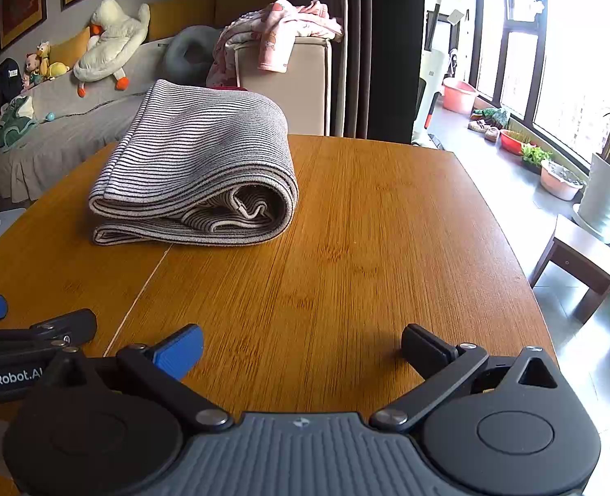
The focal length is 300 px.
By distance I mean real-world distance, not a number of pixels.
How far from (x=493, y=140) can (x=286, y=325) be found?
2.76 m

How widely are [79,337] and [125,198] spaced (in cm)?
10.1

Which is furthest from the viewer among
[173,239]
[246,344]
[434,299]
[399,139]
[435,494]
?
[399,139]

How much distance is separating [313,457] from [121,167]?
0.23 metres

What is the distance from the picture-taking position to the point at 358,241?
0.22 meters

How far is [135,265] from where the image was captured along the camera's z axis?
199 mm

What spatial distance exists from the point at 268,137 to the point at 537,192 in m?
1.99

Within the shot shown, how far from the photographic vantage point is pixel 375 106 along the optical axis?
43.80 inches

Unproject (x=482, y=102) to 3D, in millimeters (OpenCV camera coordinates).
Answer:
(2009, -1661, 2737)

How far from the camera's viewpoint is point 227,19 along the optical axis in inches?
45.64

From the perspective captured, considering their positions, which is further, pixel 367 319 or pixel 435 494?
pixel 367 319

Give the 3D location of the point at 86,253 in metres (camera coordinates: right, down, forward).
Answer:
(-0.183, 0.003, 0.208)

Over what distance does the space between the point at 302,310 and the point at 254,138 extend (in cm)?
12.8

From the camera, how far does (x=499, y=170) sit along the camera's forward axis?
1.70 m

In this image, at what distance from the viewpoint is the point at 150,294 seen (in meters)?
0.18

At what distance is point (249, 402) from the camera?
12.8cm

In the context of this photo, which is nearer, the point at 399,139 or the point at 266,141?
the point at 266,141

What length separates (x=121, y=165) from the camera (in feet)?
0.64

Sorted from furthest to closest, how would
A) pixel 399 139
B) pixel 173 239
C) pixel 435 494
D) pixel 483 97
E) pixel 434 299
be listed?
pixel 483 97
pixel 399 139
pixel 173 239
pixel 434 299
pixel 435 494

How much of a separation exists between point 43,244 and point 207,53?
48.03 inches

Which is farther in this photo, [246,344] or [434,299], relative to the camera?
[434,299]

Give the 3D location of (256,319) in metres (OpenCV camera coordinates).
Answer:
(-0.027, 0.040, 0.167)

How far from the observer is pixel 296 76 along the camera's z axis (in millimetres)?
682
